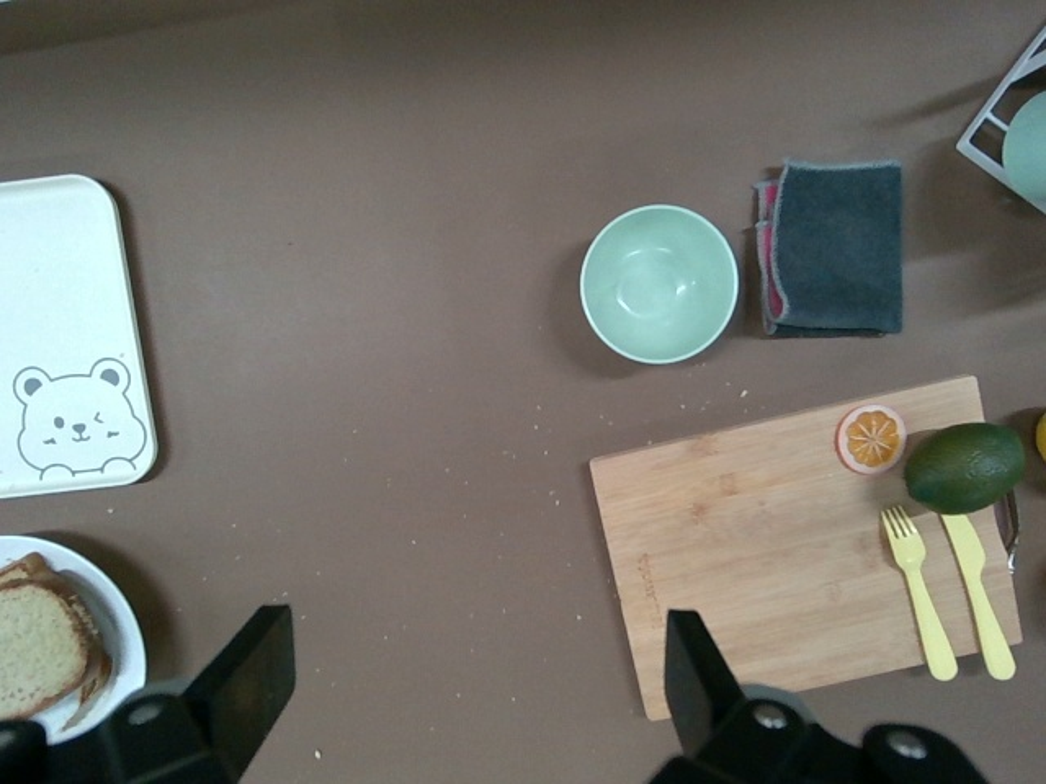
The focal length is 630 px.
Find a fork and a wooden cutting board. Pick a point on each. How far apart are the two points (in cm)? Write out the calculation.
Fork: at (906, 543), depth ≈ 52.1 cm
Wooden cutting board: at (742, 526), depth ≈ 53.3 cm
Gap across the image ≈ 13.3 cm
Depth gap = 53.3 - 52.1 = 1.2 cm
Straight-line distance = √(gap across the image² + depth gap²) = √(13.3² + 1.2²) = 13.4 cm
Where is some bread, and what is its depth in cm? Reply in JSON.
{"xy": [53, 654], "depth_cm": 51.7}
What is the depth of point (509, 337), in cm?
54.2
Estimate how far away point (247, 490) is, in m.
0.560
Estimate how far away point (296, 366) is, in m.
0.550
